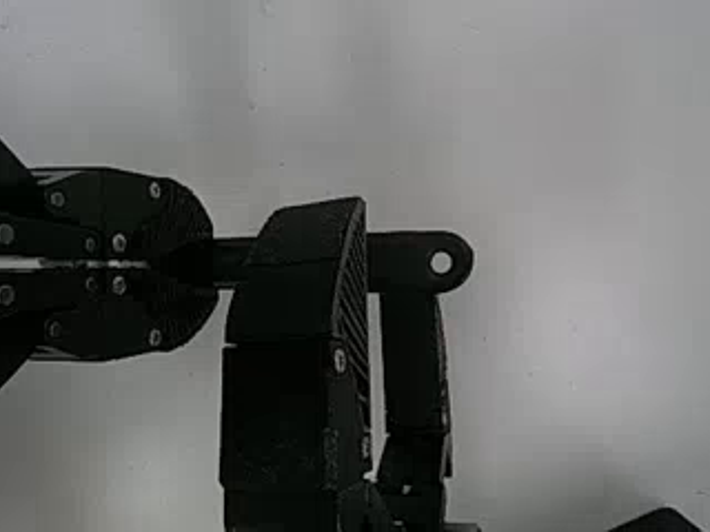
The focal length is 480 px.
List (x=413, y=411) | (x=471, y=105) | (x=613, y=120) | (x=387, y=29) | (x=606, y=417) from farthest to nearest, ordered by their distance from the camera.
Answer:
(x=606, y=417) > (x=613, y=120) > (x=471, y=105) > (x=387, y=29) > (x=413, y=411)

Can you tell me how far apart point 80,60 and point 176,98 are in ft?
0.144

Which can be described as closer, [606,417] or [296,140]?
[296,140]

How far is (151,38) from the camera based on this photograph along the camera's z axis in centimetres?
23.0

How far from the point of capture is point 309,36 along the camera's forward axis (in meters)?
0.247

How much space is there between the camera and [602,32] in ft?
0.944

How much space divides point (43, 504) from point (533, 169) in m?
0.353

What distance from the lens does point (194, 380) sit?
0.281m

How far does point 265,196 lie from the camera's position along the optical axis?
26.3cm

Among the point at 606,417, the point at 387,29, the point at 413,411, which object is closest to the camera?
the point at 413,411

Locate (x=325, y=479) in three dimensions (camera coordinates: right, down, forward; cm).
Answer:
(-0.6, 4.3, 9.6)

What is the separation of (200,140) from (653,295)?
332 millimetres

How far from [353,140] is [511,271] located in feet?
0.448

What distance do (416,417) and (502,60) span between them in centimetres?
20.7

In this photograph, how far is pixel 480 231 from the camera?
0.993 ft

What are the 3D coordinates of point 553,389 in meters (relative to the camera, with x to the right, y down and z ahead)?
(0.147, 0.091, 0.353)

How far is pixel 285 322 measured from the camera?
105mm

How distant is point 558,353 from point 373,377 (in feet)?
0.458

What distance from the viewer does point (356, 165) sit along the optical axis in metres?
0.271

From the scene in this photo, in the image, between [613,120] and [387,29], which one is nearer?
[387,29]

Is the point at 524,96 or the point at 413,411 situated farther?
the point at 524,96

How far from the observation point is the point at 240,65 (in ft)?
0.796

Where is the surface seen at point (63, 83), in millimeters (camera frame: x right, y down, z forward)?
(-136, -86, 226)
